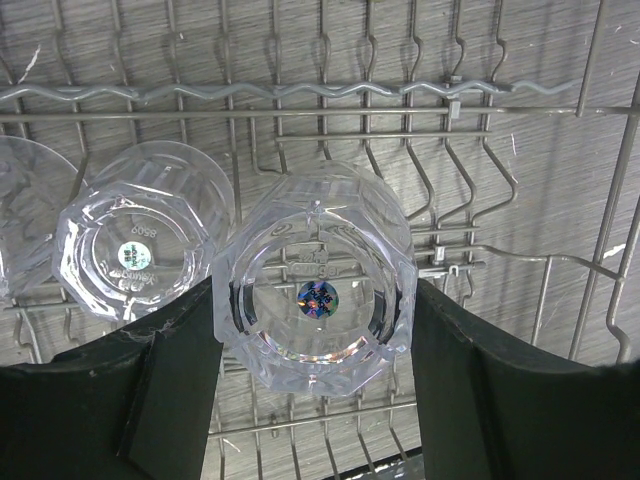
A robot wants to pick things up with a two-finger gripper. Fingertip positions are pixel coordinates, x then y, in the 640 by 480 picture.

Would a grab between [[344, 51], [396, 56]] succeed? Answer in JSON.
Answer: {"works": true}

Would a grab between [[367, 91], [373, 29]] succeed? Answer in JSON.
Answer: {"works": false, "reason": "slips"}

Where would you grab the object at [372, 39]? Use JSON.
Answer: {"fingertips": [[350, 54], [390, 59]]}

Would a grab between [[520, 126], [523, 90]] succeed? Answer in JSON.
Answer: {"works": true}

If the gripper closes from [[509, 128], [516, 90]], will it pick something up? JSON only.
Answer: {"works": true}

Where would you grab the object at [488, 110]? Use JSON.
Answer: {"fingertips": [[500, 86], [503, 134]]}

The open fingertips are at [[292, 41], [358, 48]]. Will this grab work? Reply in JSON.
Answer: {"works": true}

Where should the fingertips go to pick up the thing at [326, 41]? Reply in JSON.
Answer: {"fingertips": [[301, 46], [348, 47]]}

